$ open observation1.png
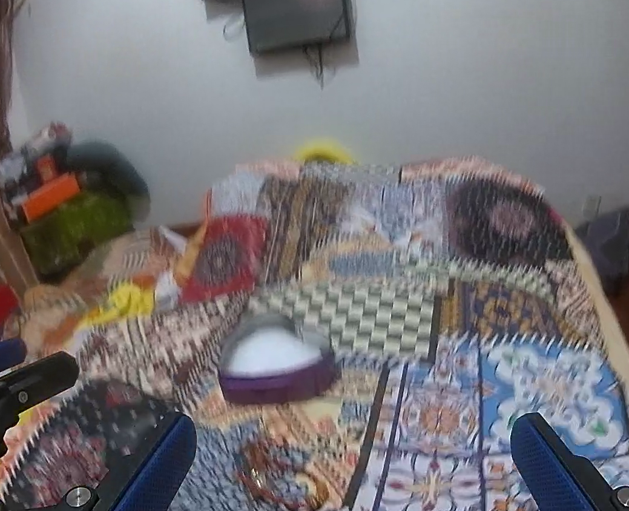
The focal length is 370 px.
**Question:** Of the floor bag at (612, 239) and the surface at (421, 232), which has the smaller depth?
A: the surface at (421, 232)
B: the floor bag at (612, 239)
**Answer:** A

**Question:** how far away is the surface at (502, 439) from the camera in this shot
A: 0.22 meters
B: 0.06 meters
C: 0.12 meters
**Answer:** A

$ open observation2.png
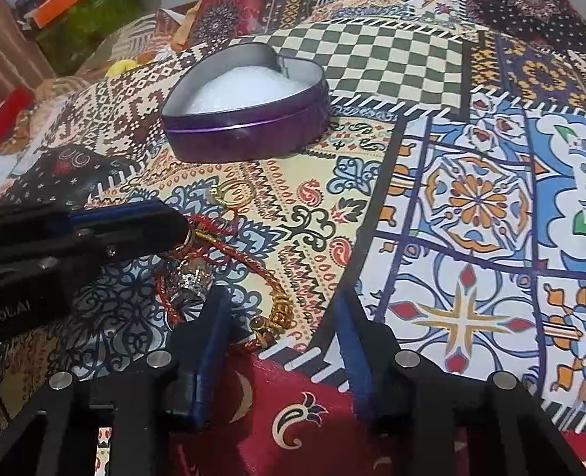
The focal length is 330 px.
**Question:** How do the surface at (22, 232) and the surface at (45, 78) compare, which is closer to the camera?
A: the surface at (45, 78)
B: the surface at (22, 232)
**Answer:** B

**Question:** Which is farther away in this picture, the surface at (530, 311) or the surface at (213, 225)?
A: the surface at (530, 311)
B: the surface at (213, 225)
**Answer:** B

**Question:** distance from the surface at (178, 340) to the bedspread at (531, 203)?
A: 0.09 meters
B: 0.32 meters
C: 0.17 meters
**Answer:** C

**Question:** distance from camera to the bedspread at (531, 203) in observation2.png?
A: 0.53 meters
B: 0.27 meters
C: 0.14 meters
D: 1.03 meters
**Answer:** C

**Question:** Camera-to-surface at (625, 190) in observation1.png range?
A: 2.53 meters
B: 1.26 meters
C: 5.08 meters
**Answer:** B

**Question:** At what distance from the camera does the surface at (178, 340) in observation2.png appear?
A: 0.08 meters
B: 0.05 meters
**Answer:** A

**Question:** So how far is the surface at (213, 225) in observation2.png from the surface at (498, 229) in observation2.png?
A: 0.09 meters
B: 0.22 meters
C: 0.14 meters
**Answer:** C

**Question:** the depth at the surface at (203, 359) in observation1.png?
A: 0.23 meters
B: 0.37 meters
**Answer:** B

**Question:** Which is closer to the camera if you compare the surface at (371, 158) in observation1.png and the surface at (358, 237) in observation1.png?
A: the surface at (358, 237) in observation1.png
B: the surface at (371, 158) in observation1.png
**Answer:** A

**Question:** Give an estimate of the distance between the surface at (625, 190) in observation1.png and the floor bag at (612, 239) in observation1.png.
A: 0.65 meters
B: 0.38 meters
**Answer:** B

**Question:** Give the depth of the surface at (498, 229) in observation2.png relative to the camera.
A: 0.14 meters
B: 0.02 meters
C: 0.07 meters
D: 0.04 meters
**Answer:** A

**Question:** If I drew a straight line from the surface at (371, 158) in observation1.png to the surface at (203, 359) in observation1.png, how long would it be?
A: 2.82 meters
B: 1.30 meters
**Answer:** B

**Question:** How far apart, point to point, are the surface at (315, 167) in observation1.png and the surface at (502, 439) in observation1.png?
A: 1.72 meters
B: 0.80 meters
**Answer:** B

